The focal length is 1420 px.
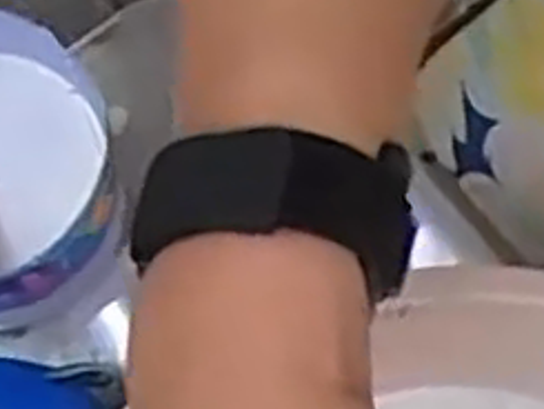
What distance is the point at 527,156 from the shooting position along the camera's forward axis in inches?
22.89

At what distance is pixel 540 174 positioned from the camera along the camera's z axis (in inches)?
23.01

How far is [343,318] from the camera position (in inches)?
10.97

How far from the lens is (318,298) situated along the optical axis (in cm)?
27.4

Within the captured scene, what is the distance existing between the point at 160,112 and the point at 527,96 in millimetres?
164

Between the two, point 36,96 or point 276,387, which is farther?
point 36,96

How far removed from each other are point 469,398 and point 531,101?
120mm

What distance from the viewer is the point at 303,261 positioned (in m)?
0.275

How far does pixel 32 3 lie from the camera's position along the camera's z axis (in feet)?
4.785

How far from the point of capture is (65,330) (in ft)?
1.937

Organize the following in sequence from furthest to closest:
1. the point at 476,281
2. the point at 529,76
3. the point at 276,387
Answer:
the point at 529,76 > the point at 476,281 > the point at 276,387

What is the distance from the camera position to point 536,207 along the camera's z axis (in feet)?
1.971

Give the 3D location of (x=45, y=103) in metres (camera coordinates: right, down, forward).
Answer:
(-0.090, -0.040, 0.563)

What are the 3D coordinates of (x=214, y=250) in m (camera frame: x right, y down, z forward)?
(-0.011, 0.009, 0.275)

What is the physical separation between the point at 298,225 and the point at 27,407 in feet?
0.900

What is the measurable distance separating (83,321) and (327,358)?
1.084 ft

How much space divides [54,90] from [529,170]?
7.77 inches

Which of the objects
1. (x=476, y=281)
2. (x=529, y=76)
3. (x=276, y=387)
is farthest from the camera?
(x=529, y=76)

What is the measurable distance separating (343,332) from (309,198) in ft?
0.088

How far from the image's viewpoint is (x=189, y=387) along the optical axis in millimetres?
264

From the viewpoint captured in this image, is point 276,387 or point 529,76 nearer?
point 276,387

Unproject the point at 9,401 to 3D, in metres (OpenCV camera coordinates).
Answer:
(-0.097, 0.073, 0.528)
